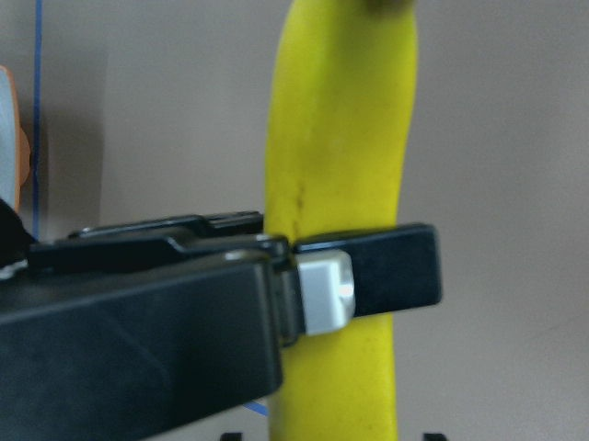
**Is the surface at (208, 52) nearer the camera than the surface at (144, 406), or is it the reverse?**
The surface at (144, 406)

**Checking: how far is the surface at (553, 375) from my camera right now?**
Around 309 mm

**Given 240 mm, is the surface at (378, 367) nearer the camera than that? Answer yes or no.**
Yes

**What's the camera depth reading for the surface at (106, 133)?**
Around 451 mm

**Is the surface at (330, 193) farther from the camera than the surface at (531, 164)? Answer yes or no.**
No

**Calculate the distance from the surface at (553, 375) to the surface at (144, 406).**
Around 324 mm

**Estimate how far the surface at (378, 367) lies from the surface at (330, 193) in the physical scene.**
Around 57 mm

